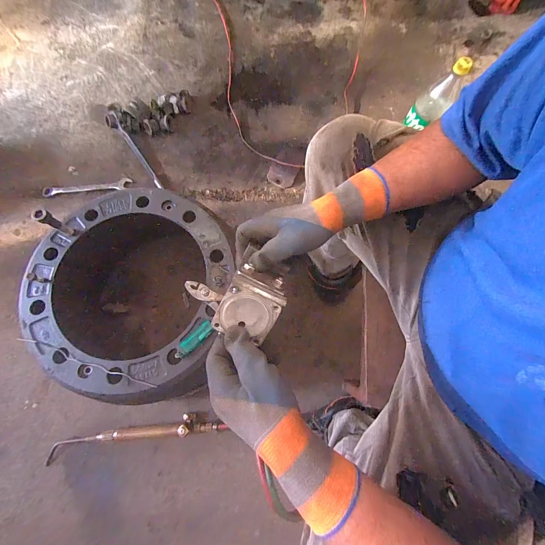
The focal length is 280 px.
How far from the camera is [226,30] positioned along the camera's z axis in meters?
1.067

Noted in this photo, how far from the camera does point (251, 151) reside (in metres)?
0.909

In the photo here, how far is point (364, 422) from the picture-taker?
1.640 ft

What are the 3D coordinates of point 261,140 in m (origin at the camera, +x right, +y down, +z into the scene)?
(-0.037, -0.442, 0.923)

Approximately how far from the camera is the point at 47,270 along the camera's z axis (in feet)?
1.676

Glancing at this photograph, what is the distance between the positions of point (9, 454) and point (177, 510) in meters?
0.412

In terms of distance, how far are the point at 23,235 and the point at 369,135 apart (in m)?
0.952

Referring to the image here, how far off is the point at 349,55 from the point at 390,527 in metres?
1.318

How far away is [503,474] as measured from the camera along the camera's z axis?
28.6 cm

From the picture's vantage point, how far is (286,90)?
0.974 metres

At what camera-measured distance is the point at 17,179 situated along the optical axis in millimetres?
850

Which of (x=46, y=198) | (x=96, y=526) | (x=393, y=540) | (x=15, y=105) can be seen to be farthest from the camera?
(x=15, y=105)

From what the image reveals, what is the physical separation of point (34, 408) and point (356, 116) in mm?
925

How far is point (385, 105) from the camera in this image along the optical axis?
0.962 m

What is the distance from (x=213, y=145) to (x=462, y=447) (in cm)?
94.9

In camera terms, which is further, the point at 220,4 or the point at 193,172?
the point at 220,4

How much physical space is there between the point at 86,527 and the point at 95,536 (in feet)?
0.084

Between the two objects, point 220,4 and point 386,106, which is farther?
point 220,4

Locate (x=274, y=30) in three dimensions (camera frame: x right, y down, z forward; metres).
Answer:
(0.006, -0.906, 1.030)

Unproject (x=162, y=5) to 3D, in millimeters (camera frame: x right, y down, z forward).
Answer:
(-428, -1038, 1069)

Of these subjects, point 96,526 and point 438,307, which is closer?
point 438,307

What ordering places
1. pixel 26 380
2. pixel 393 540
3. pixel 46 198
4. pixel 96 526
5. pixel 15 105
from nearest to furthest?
pixel 393 540 → pixel 96 526 → pixel 26 380 → pixel 46 198 → pixel 15 105

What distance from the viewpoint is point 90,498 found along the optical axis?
61.5 centimetres
